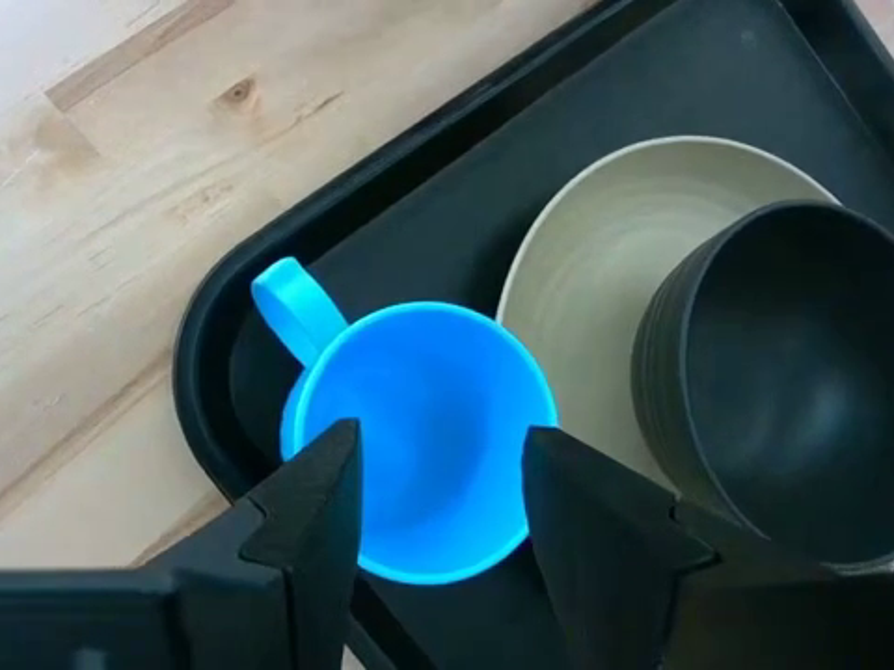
### How much lateral travel brings the tool tip in line with the tray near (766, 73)?
Options: right by 0.23 m | left by 0.23 m
right by 0.23 m

### Gripper pointing at the blue cup with under 0.029 m of offset from its axis?
Options: Yes | No
No

### What's the approach distance from the fingertips to the blue cup?
Options: 0.14 m | 0.28 m
0.14 m

### Tell me whether the hand should shift up or down, as the wrist camera sees it, to point at the tray.
Options: down | up
up

